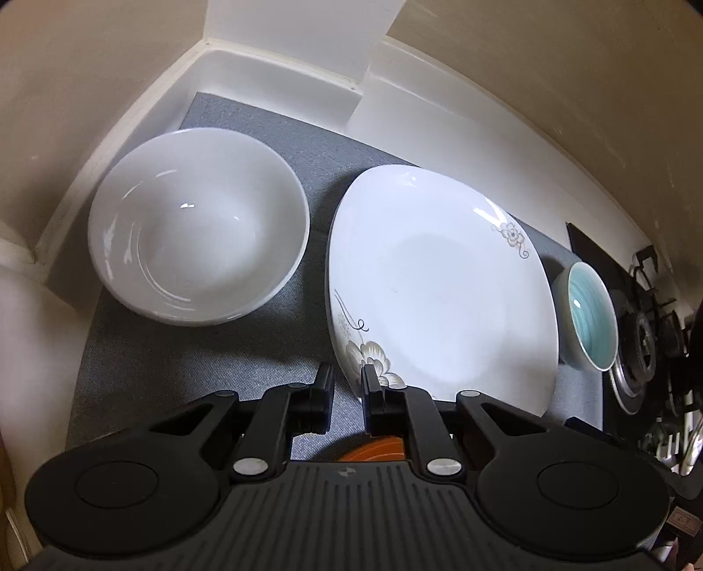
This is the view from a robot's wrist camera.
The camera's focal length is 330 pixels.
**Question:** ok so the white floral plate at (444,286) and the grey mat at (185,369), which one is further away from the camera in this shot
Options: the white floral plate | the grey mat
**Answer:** the white floral plate

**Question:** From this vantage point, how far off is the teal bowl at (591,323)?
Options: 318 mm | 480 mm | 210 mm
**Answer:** 318 mm

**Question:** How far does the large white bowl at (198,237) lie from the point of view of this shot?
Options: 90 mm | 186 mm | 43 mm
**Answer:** 186 mm

